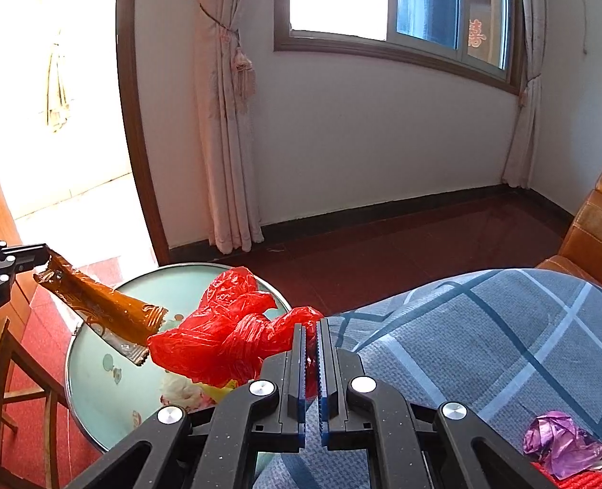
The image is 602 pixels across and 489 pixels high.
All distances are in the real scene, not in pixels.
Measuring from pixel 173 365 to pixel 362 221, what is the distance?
1.494 meters

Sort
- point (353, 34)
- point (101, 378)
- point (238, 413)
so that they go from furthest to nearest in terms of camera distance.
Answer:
point (353, 34), point (101, 378), point (238, 413)

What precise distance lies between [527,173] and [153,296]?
8.569 feet

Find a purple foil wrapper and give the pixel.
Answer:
(562, 443)

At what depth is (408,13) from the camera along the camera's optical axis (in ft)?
3.526

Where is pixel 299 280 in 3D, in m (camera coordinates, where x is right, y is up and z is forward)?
(-0.007, -0.150, 1.219)

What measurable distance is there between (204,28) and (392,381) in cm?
101.5

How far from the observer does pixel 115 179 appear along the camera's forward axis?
229.2 centimetres

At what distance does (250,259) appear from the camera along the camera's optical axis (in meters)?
1.330

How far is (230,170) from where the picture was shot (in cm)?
97.3

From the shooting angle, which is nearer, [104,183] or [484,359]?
[484,359]

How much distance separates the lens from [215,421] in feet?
0.201

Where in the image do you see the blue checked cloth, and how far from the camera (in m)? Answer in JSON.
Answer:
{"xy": [476, 325], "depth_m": 0.218}

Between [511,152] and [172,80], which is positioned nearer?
[172,80]

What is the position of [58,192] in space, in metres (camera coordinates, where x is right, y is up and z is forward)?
(-2.246, 0.505, 2.018)

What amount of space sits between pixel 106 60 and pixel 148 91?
5.495ft

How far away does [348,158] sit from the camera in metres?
1.324

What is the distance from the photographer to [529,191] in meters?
1.920

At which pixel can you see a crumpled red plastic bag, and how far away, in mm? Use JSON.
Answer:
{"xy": [224, 330], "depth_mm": 129}

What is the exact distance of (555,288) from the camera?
25.1 cm
